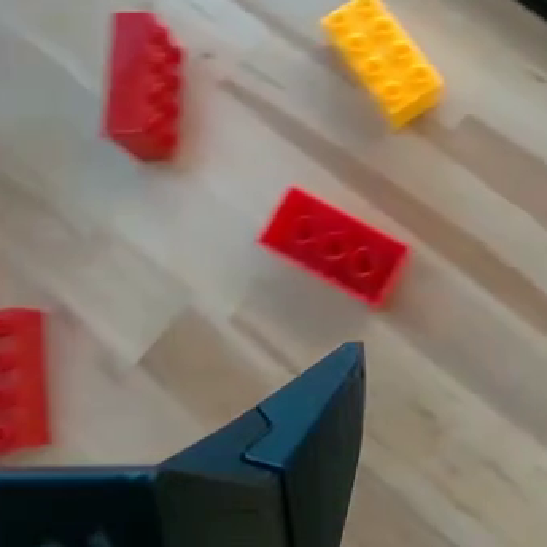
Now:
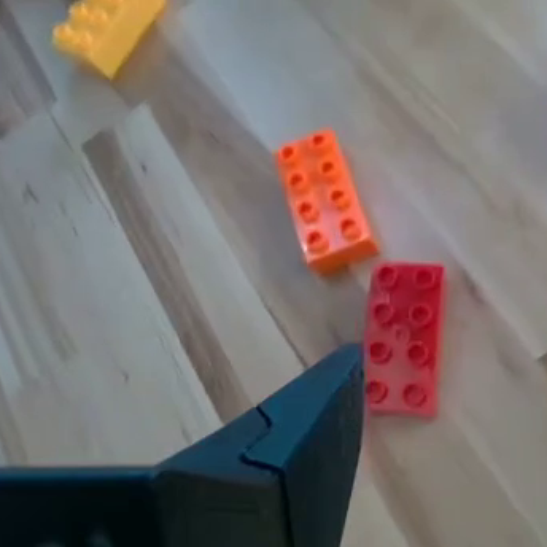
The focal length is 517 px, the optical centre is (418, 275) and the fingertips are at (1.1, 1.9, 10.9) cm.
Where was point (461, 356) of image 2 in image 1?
[68, 380]
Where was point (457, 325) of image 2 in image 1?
[58, 353]
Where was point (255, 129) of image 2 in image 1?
out of view
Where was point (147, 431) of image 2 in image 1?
out of view
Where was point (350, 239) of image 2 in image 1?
out of view
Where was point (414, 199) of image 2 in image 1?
out of view
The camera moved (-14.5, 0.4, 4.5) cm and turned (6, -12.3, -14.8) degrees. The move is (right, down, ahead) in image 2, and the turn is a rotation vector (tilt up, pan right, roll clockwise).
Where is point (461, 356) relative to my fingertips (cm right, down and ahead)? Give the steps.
Same point in image 1: (68, 380)
Lens distortion: small
With the camera's turn undone = (68, 380) rotated by (-6, 12.3, 14.8) degrees = (187, 350)
Disparity in x = 187 - 461 = -274 px
Pixels from centre = 187 - 418 = -231 px
Depth = (focal length · move right - pixels from centre · move ahead) / disparity = (517 · (-14.5) - (-231) · 4.5) / (-274) = (-7496.5 - (-1039.5)) / (-274) = -6457 / (-274) = 23.6 cm
Right of the camera = (x - centre x) · depth / focal length = (461 - 418) · 23.6 / 517 = 2.0 cm
Down from the camera = (y - centre y) · depth / focal length = (356 - 275) · 23.6 / 517 = 3.7 cm
Offset = (right, down, depth) - fingertips = (2.0, 3.7, 23.6) - (1.1, 1.9, 10.9) = (0.9, 1.8, 12.7) cm
Between the fingers? no
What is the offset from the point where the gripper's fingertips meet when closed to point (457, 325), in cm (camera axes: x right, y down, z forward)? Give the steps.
Same point in image 1: (58, 353)
Lens distortion: small
With the camera's turn undone = (58, 353) rotated by (-6, 12.3, 14.8) degrees = (186, 324)
Disparity in x = 186 - 457 = -271 px
Pixels from centre = 186 - 418 = -232 px
Depth = (focal length · move right - pixels from centre · move ahead) / disparity = (517 · (-14.5) - (-232) · 4.5) / (-271) = (-7496.5 - (-1044)) / (-271) = -6452.5 / (-271) = 23.8 cm
Right of the camera = (x - centre x) · depth / focal length = (457 - 418) · 23.8 / 517 = 1.8 cm
Down from the camera = (y - centre y) · depth / focal length = (325 - 275) · 23.8 / 517 = 2.3 cm
Offset = (right, down, depth) - fingertips = (1.8, 2.3, 23.8) - (1.1, 1.9, 10.9) = (0.7, 0.4, 12.9) cm
Between the fingers? no
